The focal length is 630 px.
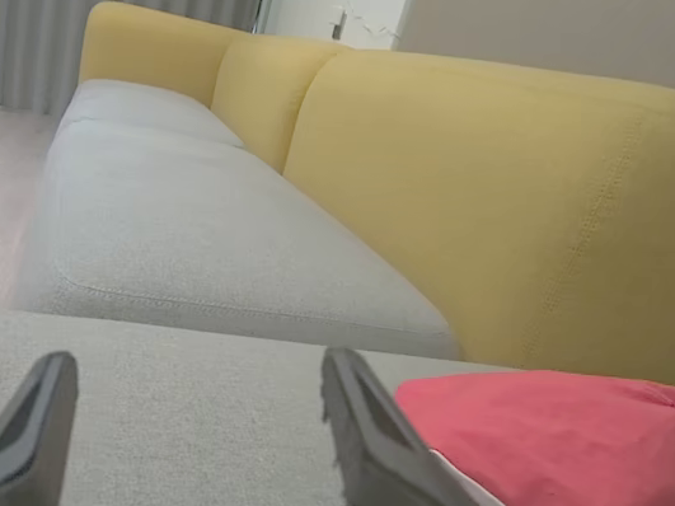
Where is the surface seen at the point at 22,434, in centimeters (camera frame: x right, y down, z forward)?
(-4.1, 2.4, 7.5)

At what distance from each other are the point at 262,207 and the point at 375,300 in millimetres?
290

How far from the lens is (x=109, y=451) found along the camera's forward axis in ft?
1.085

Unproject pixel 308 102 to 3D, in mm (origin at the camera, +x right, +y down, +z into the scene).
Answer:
(-84, -392, 1654)

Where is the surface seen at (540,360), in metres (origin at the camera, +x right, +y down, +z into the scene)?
(0.243, 0.134, 0.845)

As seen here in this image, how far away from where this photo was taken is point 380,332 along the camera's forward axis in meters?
0.793

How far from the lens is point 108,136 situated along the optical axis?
50.70 inches

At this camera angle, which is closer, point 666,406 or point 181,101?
point 666,406

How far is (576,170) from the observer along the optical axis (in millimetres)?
814

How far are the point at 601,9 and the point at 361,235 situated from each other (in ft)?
1.922

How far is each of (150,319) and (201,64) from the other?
2.201 metres

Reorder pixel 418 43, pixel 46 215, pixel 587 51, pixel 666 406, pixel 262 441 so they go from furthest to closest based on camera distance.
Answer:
pixel 418 43, pixel 587 51, pixel 46 215, pixel 666 406, pixel 262 441

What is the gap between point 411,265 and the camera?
1.060 m

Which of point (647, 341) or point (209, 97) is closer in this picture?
point (647, 341)

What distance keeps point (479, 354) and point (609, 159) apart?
0.924 ft

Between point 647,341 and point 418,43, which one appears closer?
point 647,341

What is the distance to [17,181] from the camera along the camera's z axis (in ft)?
6.375

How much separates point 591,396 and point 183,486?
26.2cm

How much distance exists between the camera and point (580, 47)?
128.5cm

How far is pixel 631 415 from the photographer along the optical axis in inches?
16.44

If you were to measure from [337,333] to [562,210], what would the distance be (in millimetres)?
304

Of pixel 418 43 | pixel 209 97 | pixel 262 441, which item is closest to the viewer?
pixel 262 441

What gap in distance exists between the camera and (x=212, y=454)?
359 mm
